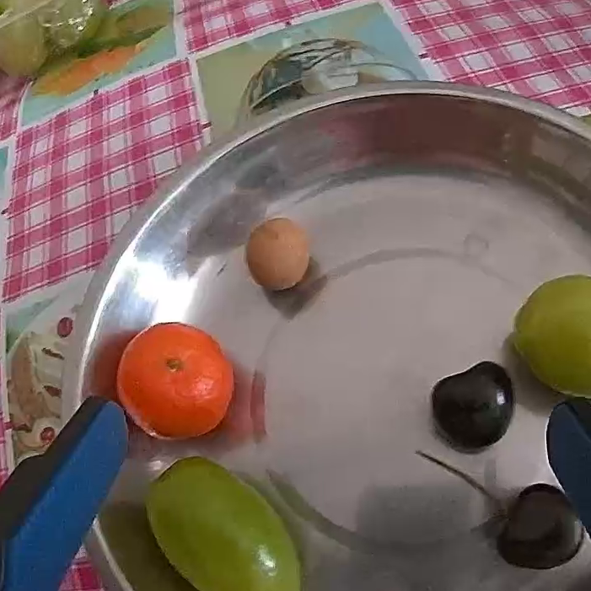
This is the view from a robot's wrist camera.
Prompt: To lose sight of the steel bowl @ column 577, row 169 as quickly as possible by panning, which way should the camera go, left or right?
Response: left

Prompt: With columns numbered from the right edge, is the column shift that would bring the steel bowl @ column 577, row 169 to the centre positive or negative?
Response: positive

